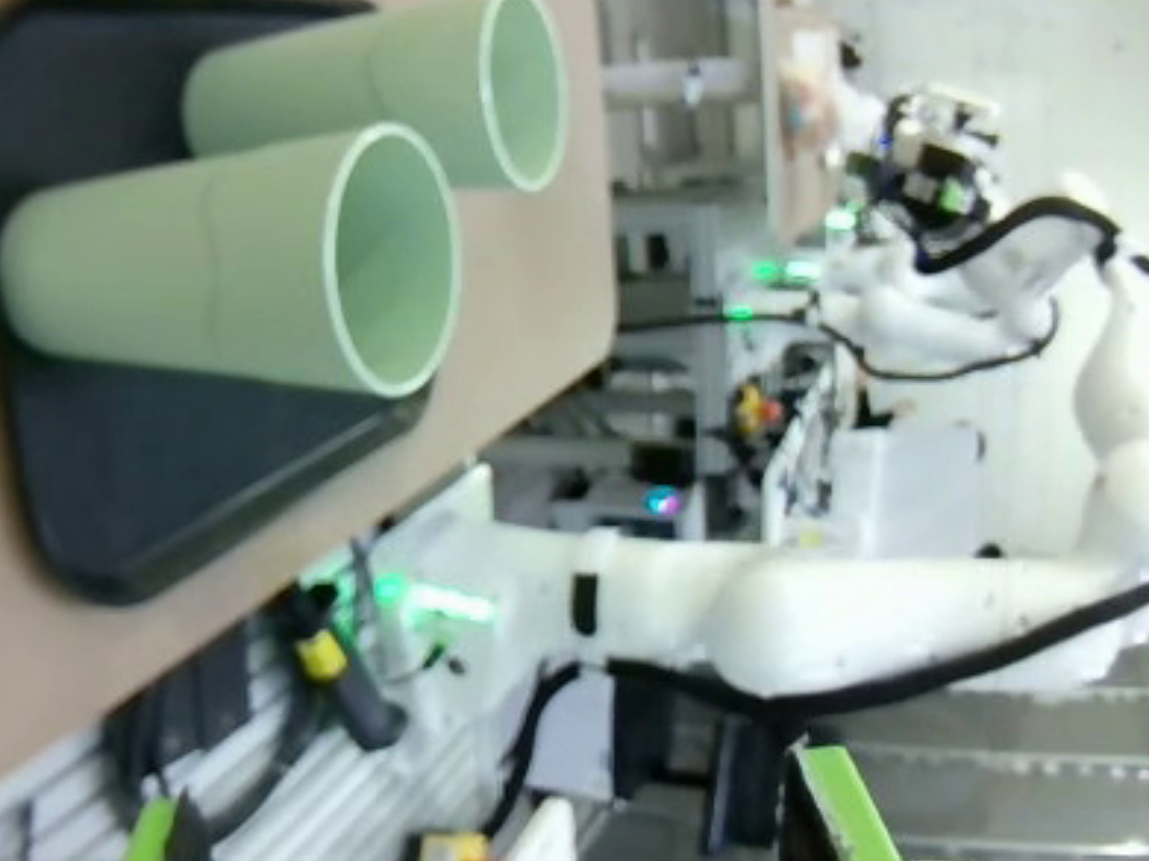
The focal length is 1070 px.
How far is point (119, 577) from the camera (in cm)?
44.4
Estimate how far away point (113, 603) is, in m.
0.427
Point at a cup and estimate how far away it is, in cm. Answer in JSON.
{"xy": [301, 260], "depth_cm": 30.5}
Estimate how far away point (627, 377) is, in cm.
295.3
